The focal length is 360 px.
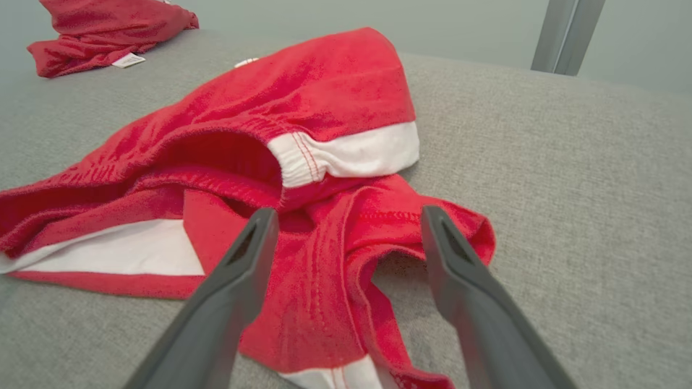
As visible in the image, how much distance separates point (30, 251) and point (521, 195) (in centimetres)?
26.8

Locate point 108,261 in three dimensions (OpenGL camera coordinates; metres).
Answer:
(-0.123, -0.035, -0.180)

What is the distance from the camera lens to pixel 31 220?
0.596 feet

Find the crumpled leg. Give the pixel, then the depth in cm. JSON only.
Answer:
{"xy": [322, 270], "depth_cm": 12.6}

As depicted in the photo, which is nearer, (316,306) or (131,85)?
(316,306)

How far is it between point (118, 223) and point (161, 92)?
7.00 inches

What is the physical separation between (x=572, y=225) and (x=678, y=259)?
0.05 meters

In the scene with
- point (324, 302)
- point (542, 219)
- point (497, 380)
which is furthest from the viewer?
point (542, 219)

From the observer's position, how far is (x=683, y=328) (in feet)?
0.46

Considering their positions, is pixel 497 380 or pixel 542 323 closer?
pixel 497 380

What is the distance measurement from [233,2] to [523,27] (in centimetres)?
60.6

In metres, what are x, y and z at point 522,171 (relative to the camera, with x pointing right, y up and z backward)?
(0.104, 0.014, -0.211)

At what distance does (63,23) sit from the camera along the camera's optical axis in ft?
1.25

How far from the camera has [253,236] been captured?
9.4 centimetres

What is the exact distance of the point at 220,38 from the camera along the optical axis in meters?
0.44

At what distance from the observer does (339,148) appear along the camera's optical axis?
0.17 metres

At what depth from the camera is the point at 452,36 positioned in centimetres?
62.0

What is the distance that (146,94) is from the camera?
0.32 meters
